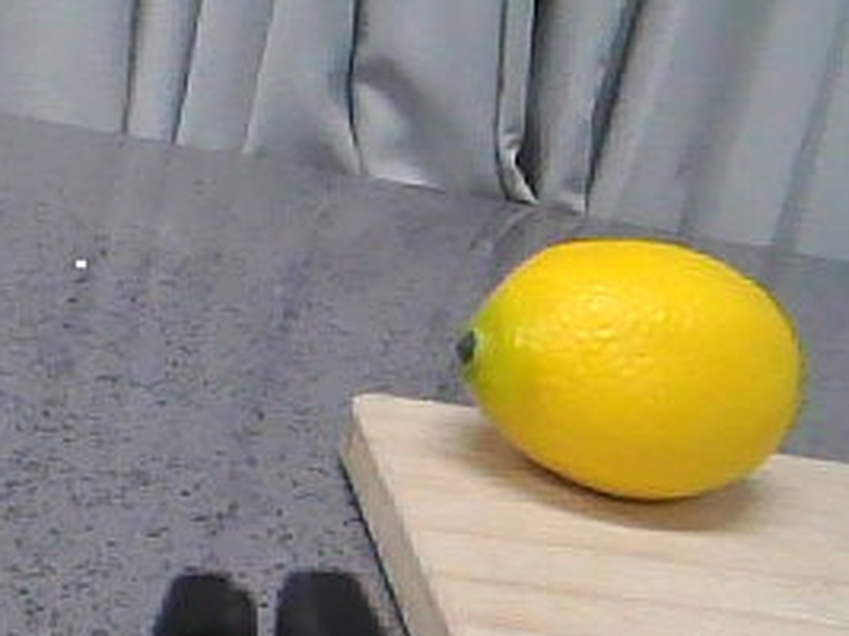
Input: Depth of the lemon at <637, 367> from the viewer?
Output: ~36.9 centimeters
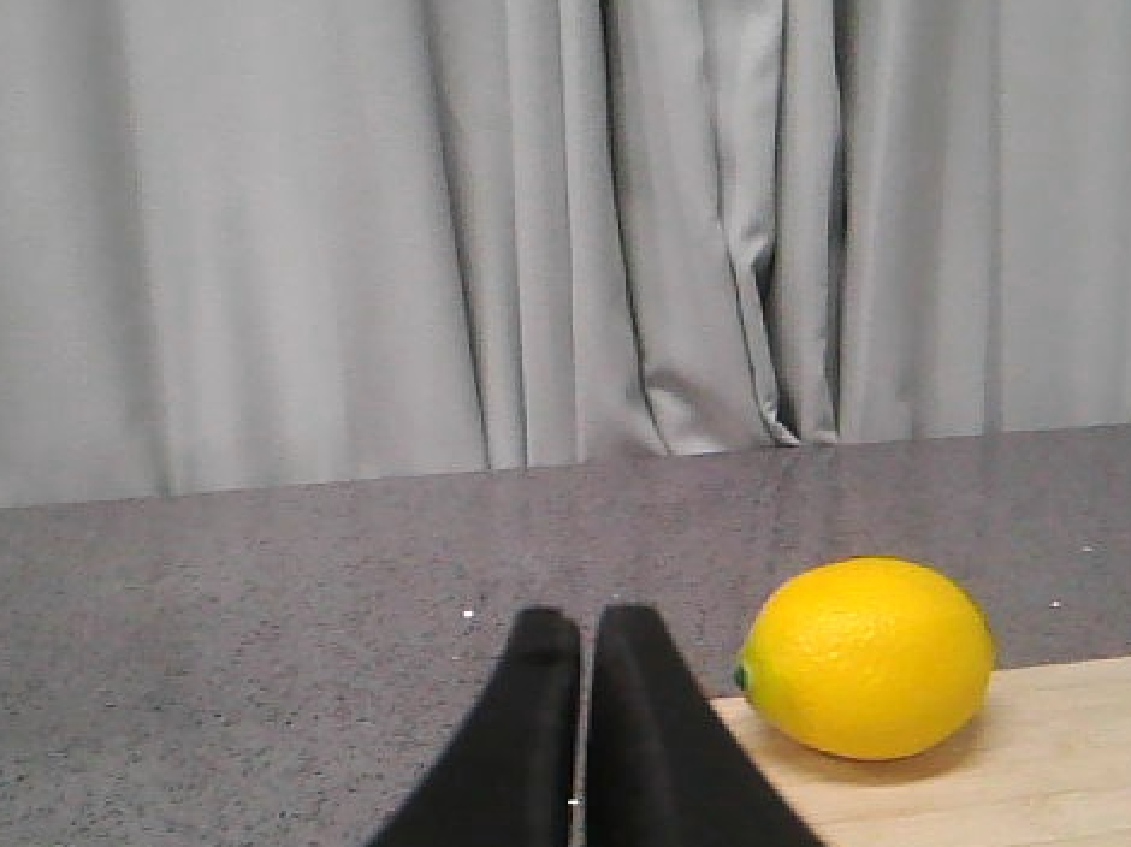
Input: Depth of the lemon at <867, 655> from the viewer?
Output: ~38.1 centimeters
